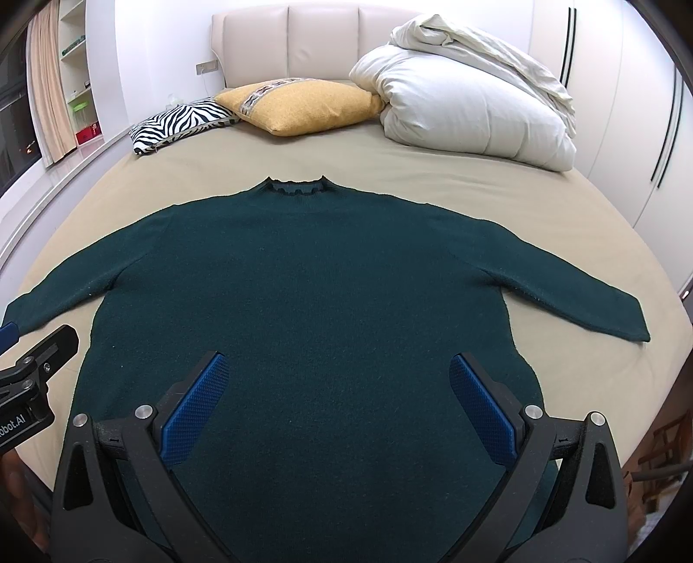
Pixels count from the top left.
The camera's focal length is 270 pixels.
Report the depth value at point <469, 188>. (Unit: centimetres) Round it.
45 cm from the camera.

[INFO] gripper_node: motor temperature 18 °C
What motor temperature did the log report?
The log reported a motor temperature of 18 °C.

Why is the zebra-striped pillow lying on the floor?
The zebra-striped pillow isn't on the floor; it's on the bed.

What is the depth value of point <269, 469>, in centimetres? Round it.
16 cm from the camera.

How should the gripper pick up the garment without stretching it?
Grip the fabric gently and lift slowly.

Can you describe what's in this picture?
A dark green long-sleeved top is spread out on a beige bed, with pillows and a folded white quilt near the headboard and gripper jaws with blue pads in the foreground.

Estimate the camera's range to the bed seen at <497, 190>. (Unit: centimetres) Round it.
Depth: 46 cm.

